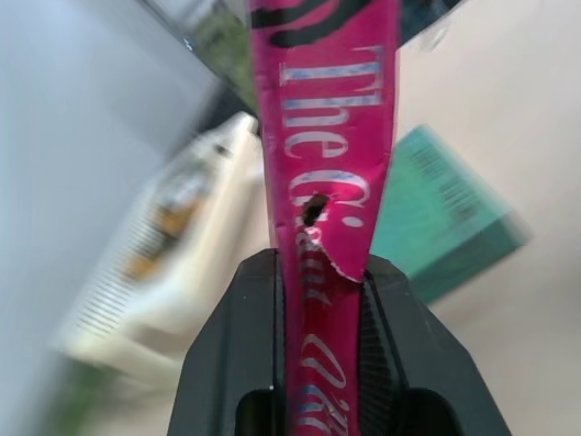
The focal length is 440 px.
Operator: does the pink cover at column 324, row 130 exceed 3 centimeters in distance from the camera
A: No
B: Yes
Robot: B: Yes
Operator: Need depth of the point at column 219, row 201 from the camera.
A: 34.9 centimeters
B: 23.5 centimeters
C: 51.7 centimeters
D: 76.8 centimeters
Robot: C: 51.7 centimeters
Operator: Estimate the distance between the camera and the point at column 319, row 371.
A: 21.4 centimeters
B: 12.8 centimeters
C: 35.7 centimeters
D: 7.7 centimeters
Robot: D: 7.7 centimeters
